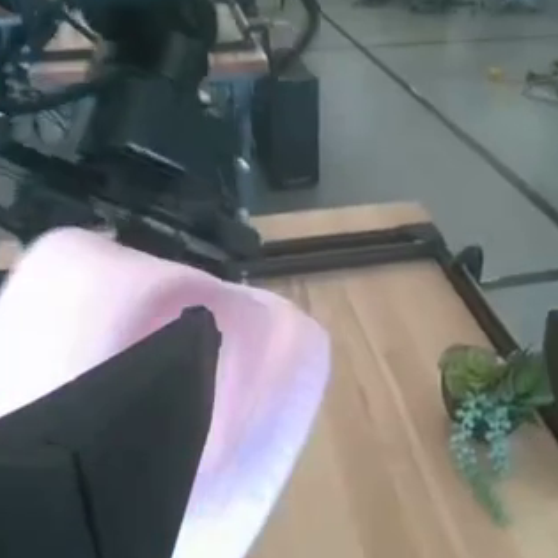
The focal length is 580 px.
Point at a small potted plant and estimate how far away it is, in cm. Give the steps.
Pixel: (495, 387)
Edges: (496, 353), (496, 519)
Size in pixels = 519 - 353 = 166 px
Real size ~ 16.6 cm
Depth = focal length * real size / size in pixels = 580 * 16.6 / 166 = 58.0 cm
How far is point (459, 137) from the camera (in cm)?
351.0
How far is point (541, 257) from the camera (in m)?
2.40
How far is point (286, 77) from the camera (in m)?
2.71
